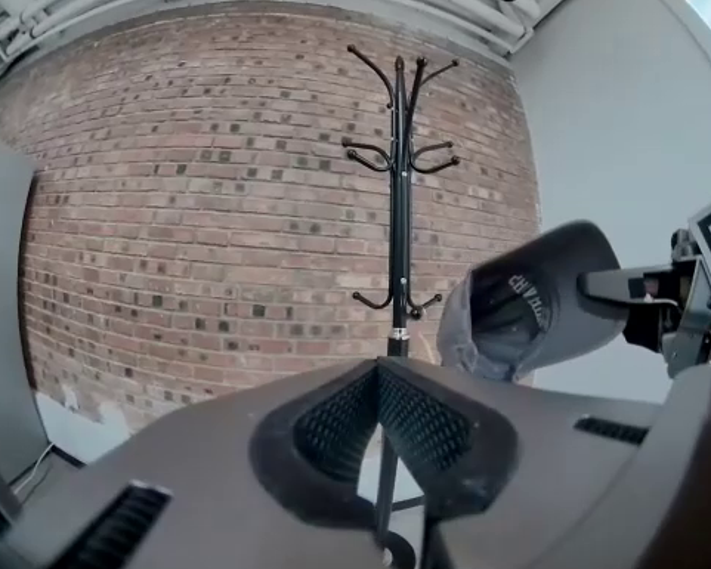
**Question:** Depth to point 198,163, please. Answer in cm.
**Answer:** 67.5

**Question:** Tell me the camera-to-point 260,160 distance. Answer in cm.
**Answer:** 71.5

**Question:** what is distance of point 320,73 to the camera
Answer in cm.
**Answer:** 71.9

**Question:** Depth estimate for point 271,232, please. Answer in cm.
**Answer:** 74.2

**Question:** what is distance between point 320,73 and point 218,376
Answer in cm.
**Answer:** 129.5

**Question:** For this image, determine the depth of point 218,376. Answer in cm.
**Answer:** 74.2

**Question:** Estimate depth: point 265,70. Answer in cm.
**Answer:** 67.6

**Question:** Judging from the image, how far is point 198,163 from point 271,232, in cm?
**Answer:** 40.3

